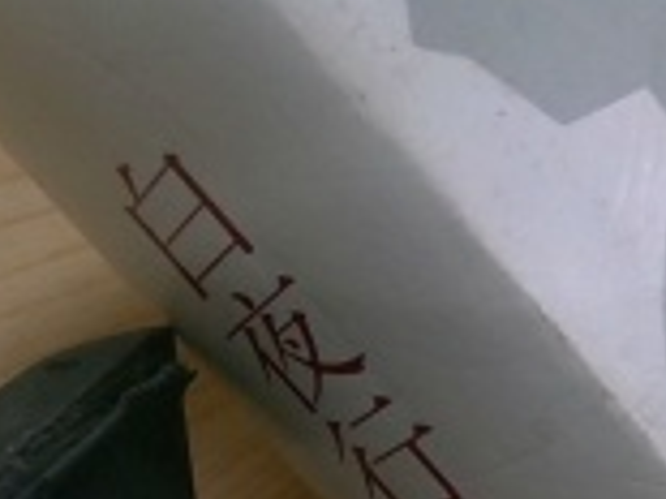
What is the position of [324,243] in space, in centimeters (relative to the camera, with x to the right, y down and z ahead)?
(0.0, 0.0, 7.4)

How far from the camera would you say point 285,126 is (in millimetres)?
71

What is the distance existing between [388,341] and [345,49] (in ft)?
0.075

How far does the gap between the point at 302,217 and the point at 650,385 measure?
3.0 cm

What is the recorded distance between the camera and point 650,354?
7.1 cm

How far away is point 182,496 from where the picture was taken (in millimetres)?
88

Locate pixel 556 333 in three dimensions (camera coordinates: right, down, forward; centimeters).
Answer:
(1.7, 0.6, 6.9)

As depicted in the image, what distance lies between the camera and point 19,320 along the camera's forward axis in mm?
152

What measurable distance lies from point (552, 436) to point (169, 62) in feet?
0.133

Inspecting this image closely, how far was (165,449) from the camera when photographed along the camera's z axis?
85 mm

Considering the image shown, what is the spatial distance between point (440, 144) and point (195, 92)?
0.73 inches

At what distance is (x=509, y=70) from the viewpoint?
0.071 m

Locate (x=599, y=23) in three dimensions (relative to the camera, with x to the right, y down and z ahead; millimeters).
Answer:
(22, -19, 74)

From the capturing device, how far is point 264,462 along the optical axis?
5.75 inches

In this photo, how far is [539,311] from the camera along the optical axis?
68 millimetres

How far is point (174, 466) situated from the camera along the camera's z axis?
8.6 centimetres
